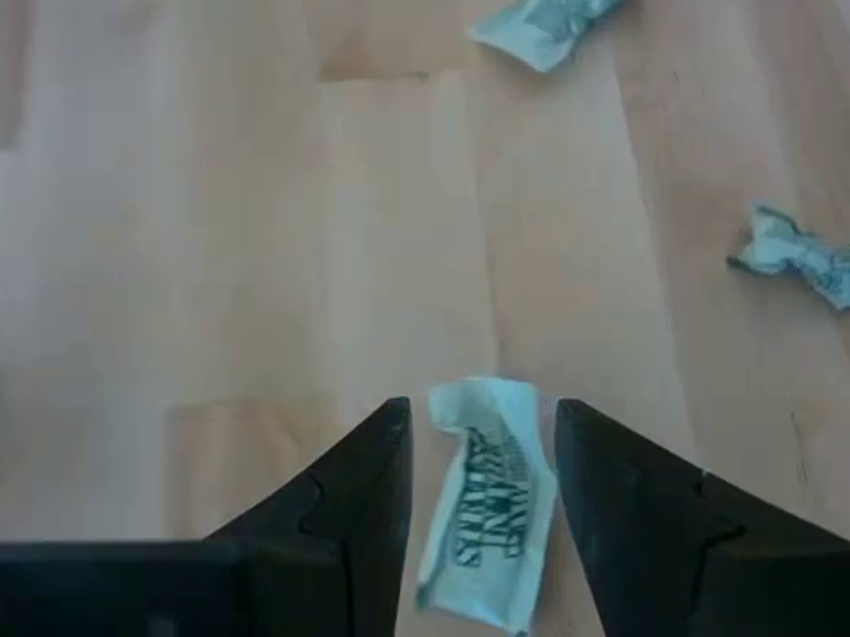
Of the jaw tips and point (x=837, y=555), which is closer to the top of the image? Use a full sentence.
The jaw tips are nearer the top of the image than point (x=837, y=555).
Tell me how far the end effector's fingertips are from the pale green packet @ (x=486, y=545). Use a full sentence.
From the fingertips, the distance to the pale green packet @ (x=486, y=545) comes to 1.5 in.
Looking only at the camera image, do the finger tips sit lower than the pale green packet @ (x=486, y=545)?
No.
